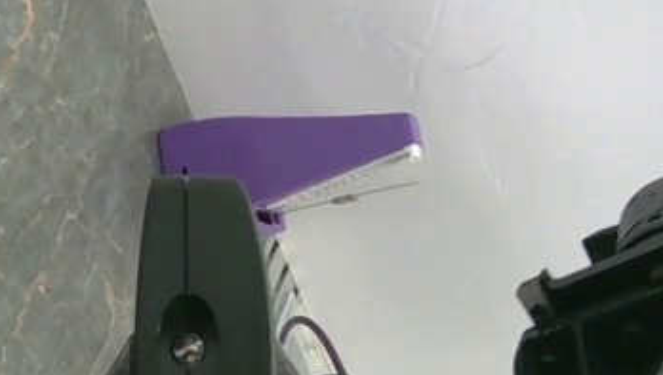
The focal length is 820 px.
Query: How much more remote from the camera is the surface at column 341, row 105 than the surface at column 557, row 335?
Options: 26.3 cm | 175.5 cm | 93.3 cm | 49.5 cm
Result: 49.5 cm
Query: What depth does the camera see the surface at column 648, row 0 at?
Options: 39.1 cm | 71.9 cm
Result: 71.9 cm
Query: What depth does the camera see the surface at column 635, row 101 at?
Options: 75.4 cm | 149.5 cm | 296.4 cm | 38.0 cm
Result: 75.4 cm
